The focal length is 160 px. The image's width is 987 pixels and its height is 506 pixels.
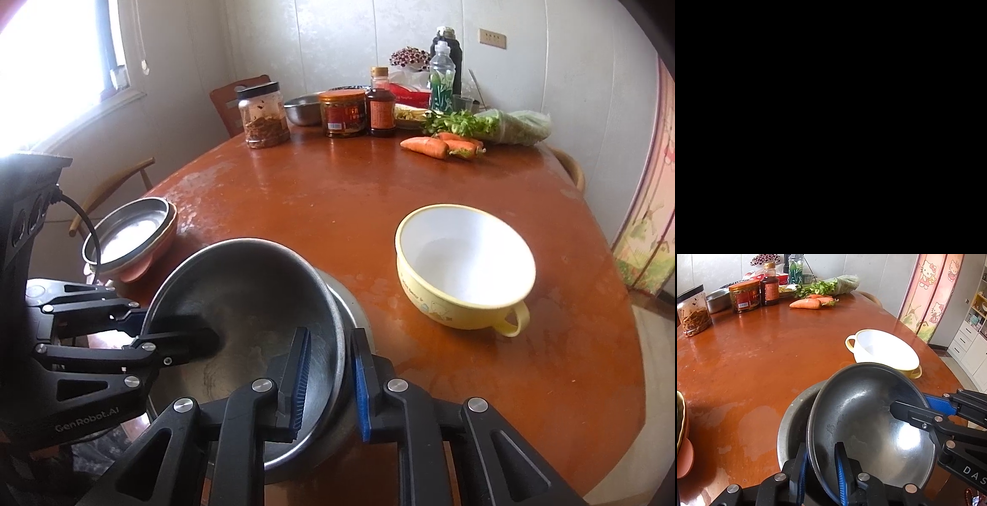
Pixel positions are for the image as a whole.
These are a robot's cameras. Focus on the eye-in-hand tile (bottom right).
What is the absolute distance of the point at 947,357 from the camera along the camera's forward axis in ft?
7.453

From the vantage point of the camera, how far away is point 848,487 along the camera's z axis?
0.064 metres

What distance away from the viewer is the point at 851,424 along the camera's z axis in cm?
13.2

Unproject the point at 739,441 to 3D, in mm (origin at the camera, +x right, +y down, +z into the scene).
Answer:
(-103, 65, 142)

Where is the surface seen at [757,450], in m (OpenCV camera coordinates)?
(-0.079, 0.073, 0.139)

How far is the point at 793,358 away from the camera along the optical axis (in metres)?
0.254

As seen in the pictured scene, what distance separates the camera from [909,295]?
4.597ft

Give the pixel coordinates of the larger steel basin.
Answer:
[794, 430]

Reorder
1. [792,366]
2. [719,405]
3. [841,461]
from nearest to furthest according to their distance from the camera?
[841,461], [719,405], [792,366]

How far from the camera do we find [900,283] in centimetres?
127.8

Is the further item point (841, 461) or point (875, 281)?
point (875, 281)

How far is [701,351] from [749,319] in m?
0.163

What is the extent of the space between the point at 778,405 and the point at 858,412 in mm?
103

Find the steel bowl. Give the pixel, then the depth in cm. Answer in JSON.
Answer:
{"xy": [865, 422], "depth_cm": 13.8}

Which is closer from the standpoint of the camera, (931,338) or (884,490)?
(884,490)

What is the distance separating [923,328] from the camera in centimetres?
181.3

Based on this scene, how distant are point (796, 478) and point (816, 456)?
21mm

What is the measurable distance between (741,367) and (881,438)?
0.754 feet

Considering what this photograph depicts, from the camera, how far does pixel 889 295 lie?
54.10 inches
